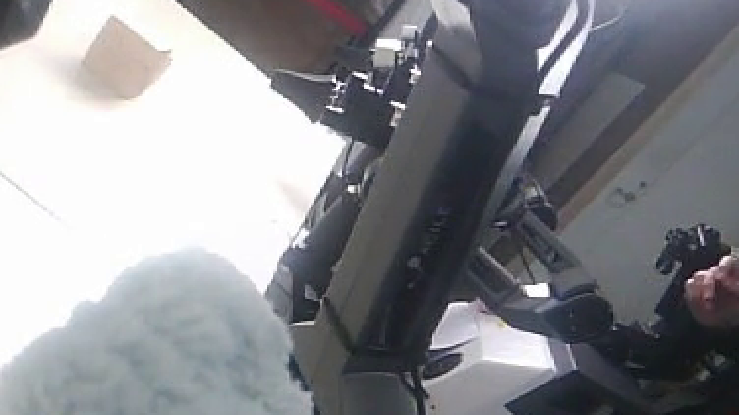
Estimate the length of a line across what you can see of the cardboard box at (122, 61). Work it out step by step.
Real size ~ 9.6 cm
Edges: (92, 41), (155, 82)
Apparent size = sqrt((155 - 92)**2 + (82 - 41)**2) = 75 px
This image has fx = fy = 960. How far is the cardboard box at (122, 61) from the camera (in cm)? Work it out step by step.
Distance = focal length * real size / apparent size = 960 * 9.6 / 75 = 122.9 cm
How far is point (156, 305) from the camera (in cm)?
12.3
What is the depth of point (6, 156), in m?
0.899
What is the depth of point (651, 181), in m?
5.495
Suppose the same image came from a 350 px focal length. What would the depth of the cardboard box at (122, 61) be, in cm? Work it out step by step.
Distance = focal length * real size / apparent size = 350 * 9.6 / 75 = 44.8 cm
